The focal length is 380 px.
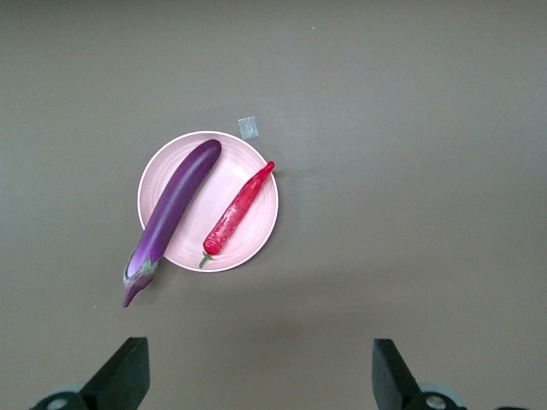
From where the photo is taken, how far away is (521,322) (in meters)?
0.54

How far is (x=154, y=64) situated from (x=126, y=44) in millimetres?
49

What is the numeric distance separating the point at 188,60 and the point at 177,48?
23 mm

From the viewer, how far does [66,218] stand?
56.7 cm

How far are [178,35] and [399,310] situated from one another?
51.4 centimetres

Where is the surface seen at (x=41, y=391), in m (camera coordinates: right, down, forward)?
(-0.345, 0.279, 0.573)

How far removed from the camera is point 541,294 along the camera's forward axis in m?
0.54

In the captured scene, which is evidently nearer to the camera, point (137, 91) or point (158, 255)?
point (158, 255)

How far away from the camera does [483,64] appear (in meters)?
0.54

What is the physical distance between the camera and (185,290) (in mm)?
561

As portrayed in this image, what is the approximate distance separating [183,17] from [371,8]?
0.894 ft

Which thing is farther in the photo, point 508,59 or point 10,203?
point 10,203

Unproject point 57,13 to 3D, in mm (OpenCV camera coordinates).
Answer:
(-316, -280, 559)

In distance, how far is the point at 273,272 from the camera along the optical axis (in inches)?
21.86

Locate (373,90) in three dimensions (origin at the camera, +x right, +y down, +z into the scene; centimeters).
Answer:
(14.5, -16.6, 54.3)

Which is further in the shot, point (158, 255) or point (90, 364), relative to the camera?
point (90, 364)

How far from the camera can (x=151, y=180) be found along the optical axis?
54.1 centimetres

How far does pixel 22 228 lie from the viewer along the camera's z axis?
1.870 ft

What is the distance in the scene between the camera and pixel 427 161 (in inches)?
21.34

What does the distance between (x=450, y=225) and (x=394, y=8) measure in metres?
0.33

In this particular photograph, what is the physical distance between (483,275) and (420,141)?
0.22 m
